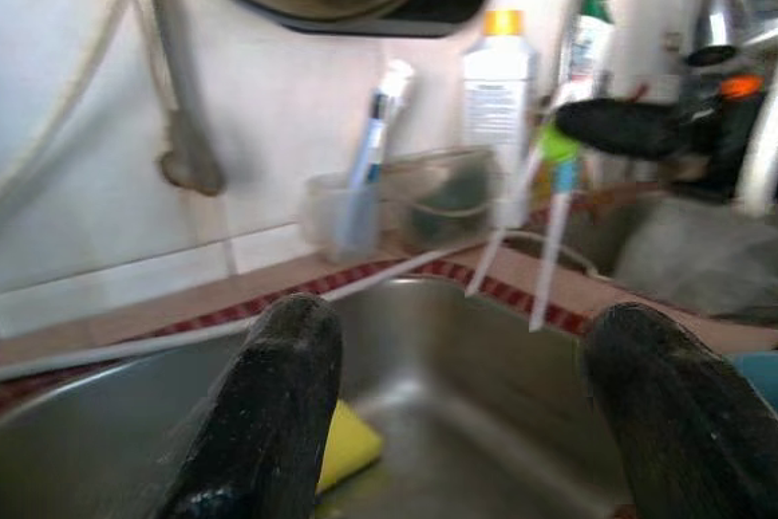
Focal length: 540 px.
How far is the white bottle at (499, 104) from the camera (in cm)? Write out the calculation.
Actual size: about 15.2 cm
Opposite edges: (498, 162), (501, 11)
Size in the image = sqrt((501 - 498)^2 + (162 - 11)^2) = 151 px
Depth = focal length * actual size / size in the image = 540 * 15.2 / 151 = 54.4 cm
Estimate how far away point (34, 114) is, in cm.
38.5
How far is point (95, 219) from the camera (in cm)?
43.2
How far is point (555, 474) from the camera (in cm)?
46.5
